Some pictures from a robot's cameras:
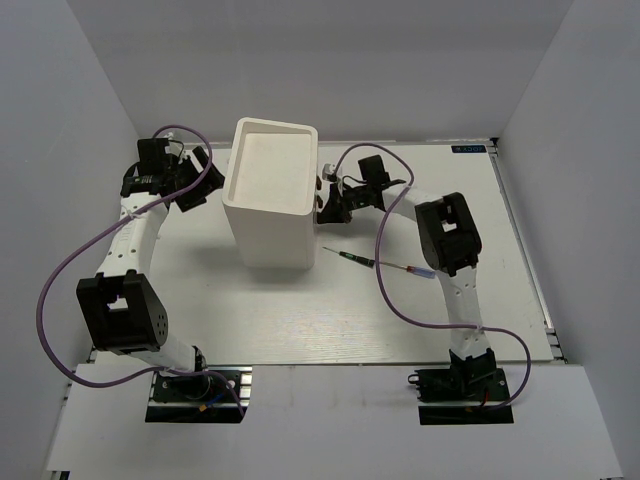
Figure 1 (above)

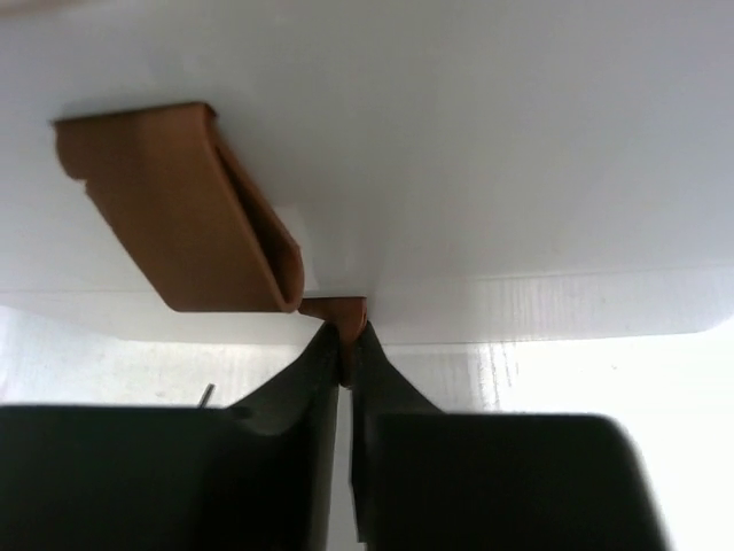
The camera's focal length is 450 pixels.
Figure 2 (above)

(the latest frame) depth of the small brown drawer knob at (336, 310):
4.9 inches.
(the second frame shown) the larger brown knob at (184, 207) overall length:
1.3 inches.
